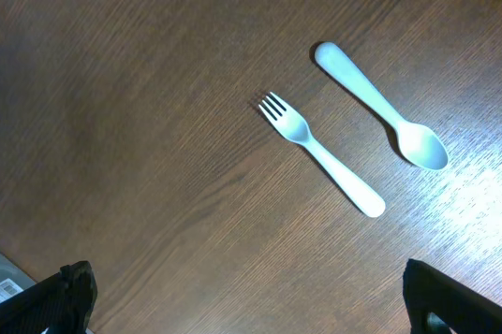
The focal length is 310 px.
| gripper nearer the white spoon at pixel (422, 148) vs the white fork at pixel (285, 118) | white fork |
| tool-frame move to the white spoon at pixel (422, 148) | right by 168 mm; down by 30 mm; forward by 194 mm |
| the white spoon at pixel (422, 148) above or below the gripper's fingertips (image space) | above |
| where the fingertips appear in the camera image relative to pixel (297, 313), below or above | above |
